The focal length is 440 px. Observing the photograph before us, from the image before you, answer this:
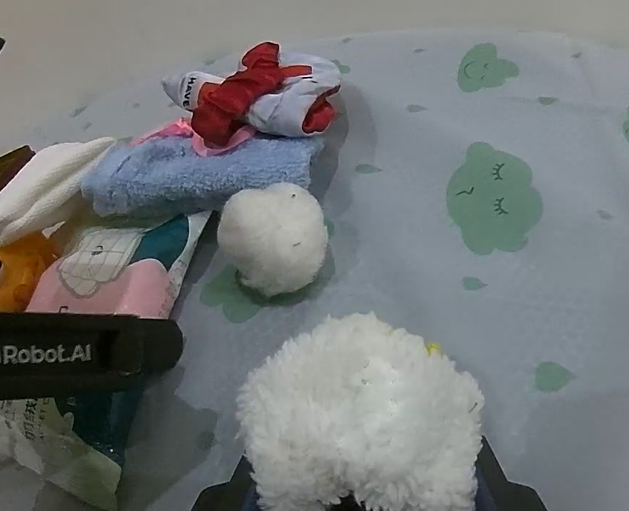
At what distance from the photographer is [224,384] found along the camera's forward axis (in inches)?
5.99

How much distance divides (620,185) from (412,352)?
152 mm

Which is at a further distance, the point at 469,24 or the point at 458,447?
the point at 469,24

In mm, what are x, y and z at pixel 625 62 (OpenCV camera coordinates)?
(230, -166, 262)

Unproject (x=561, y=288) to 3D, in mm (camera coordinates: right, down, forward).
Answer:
(89, 9, 144)

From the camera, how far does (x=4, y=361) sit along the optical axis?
0.299 ft

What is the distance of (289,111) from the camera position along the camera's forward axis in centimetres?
19.4

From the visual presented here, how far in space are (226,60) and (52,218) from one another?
0.866ft

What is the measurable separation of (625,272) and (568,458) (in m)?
0.08

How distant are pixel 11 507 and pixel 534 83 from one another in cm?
37.2

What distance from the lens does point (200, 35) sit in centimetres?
39.4

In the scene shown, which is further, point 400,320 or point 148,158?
point 148,158

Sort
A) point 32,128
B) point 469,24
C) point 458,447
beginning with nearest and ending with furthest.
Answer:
point 458,447
point 469,24
point 32,128

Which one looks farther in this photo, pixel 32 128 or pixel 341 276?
pixel 32 128

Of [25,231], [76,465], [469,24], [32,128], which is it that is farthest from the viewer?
[32,128]

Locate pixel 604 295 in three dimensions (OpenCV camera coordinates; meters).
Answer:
(0.104, 0.010, 0.136)

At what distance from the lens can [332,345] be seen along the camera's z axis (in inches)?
4.30

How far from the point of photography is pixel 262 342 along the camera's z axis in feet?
0.53

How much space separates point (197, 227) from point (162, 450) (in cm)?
9.7

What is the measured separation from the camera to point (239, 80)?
203 millimetres

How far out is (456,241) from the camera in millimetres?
173

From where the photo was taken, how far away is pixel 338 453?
0.09m

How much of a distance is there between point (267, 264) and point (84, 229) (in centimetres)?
11.7
